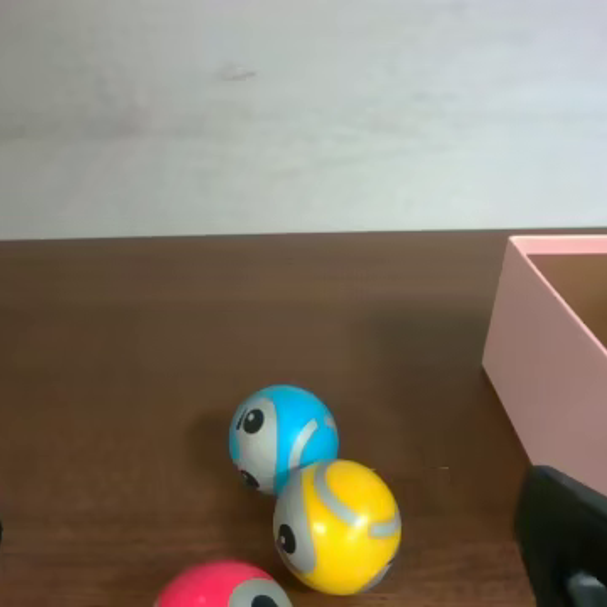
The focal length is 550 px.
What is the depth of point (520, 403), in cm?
33.6
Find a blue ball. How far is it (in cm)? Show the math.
Pixel: (284, 432)
Edges: (235, 462), (325, 406)
Span in pixels = √((325 − 235)² + (462 − 406)²) = 106 px
Actual span ≈ 5.6 cm
Depth = focal length × actual span ÷ span in pixels = 550 × 5.6 ÷ 106 = 29.1 cm
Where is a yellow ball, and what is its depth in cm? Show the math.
Pixel: (336, 511)
Edges: (273, 527), (400, 527)
Span in pixels = 400 − 273 = 127 px
Actual span ≈ 5.5 cm
Depth = focal length × actual span ÷ span in pixels = 550 × 5.5 ÷ 127 = 23.8 cm
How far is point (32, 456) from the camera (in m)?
0.34
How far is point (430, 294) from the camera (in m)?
0.50
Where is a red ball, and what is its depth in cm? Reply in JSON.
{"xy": [228, 582], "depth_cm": 20.3}
